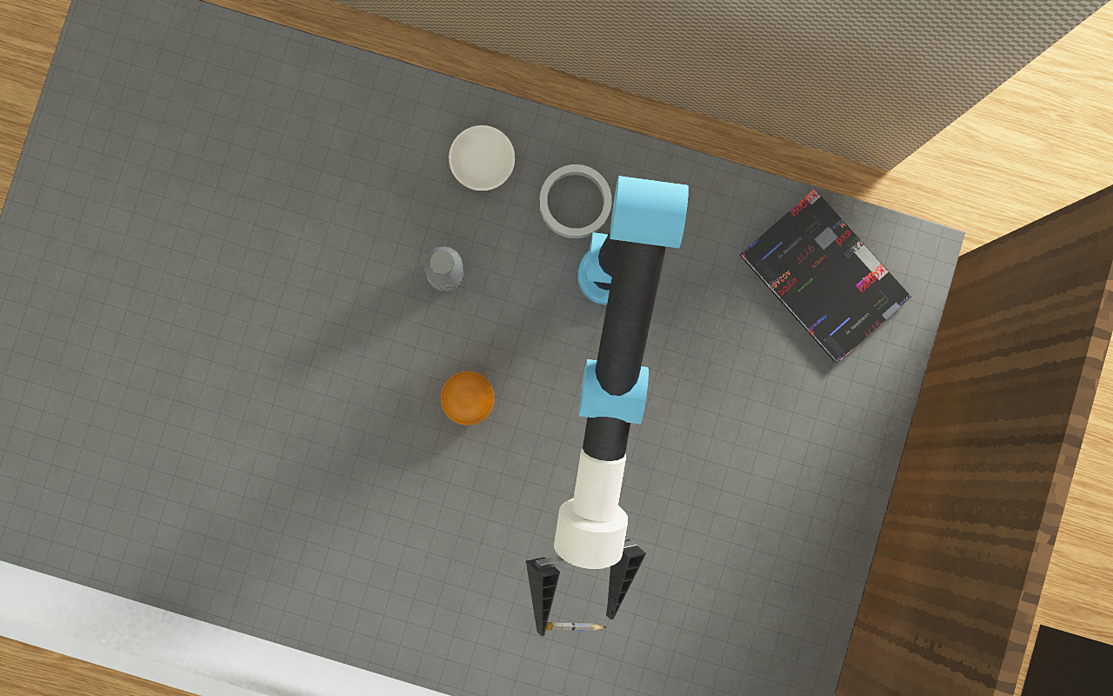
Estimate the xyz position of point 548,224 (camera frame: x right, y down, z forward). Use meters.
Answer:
(-0.011, -0.164, 2.171)

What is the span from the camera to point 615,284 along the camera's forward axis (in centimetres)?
157.2

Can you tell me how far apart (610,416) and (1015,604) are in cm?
46.9

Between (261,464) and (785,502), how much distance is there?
0.695 m

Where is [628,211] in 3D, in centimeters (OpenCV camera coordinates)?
(6.5, -12.4, 148.7)

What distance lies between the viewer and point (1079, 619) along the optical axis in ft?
9.547

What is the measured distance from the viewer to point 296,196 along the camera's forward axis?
7.130 feet

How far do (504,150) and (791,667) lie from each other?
78.3cm

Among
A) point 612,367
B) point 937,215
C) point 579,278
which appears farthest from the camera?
point 937,215

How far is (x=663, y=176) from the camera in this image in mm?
2191

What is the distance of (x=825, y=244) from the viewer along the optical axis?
2.172m

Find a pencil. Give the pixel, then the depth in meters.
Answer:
[573, 626], 1.809 meters

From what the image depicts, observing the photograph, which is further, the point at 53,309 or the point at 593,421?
the point at 53,309

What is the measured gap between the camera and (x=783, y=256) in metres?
2.169

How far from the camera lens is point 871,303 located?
216.9cm

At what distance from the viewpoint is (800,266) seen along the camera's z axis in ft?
7.117

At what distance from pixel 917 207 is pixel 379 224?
1189 mm
